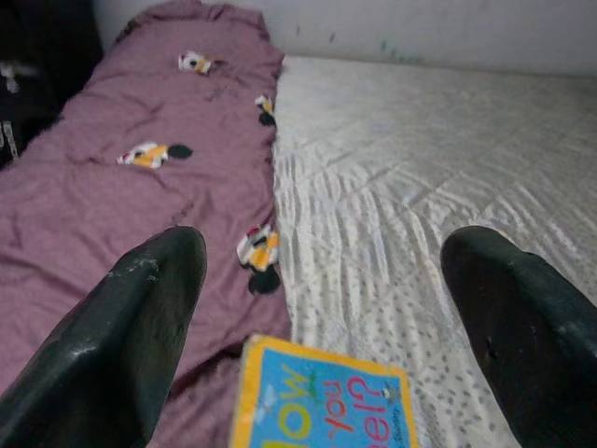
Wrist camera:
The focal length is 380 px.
the spot at pixel (29,151) vs the spot at pixel (299,392) farther: the spot at pixel (29,151)
the spot at pixel (469,229) or the spot at pixel (580,139) in front: the spot at pixel (469,229)
the spot at pixel (91,210) depth from viewpoint: 0.55 meters
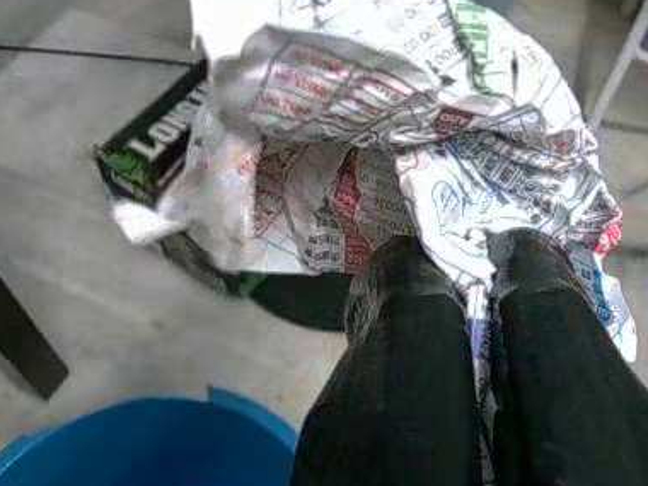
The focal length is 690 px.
the spot at pixel (157,74) vs the spot at pixel (459,196) farther: the spot at pixel (157,74)
the spot at pixel (144,173) or the spot at pixel (447,171) in front: the spot at pixel (447,171)
the spot at pixel (171,319) depth from viewpoint: 0.82 meters
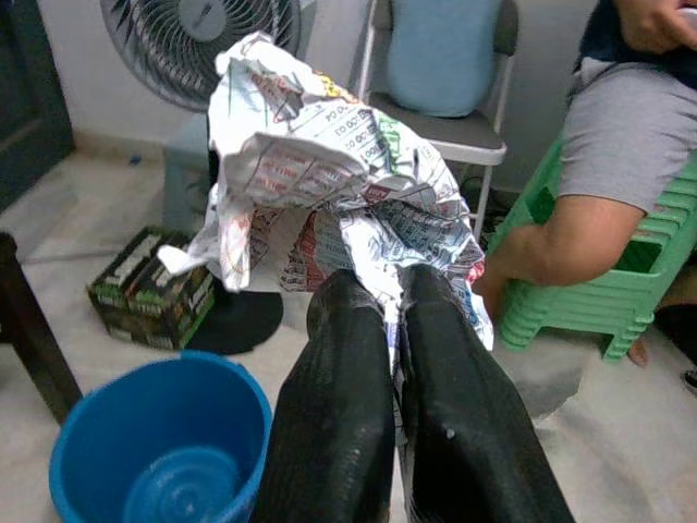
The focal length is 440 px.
the spot at pixel (132,62) vs the spot at pixel (432,329) farther: the spot at pixel (132,62)
the spot at pixel (209,459) or the spot at pixel (658,307) in front: the spot at pixel (209,459)
the spot at pixel (612,155) depth from viewpoint: 0.70 meters
